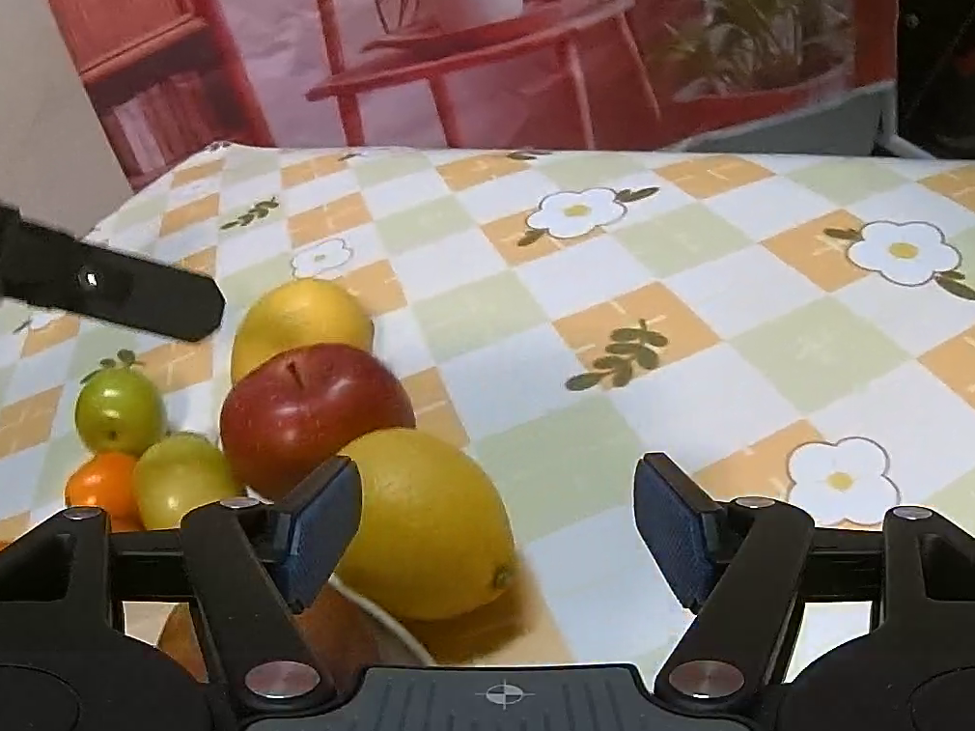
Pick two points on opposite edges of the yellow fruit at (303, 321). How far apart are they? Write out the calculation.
Physical size ≈ 5.8 cm
Opposite edges: (233, 338), (364, 308)
Apparent size = √((364 − 233)² + (338 − 308)²) = 134 px
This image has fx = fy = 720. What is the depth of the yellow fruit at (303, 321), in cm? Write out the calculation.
Distance from the camera = focal length × physical size ÷ apparent size = 720 × 5.8 ÷ 134 = 31.2 cm
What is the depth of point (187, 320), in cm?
17.6
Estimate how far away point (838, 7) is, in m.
1.00
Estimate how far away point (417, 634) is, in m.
0.21
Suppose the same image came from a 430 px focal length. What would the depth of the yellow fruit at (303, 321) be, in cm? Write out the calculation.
Distance from the camera = focal length × physical size ÷ apparent size = 430 × 5.8 ÷ 134 = 18.6 cm
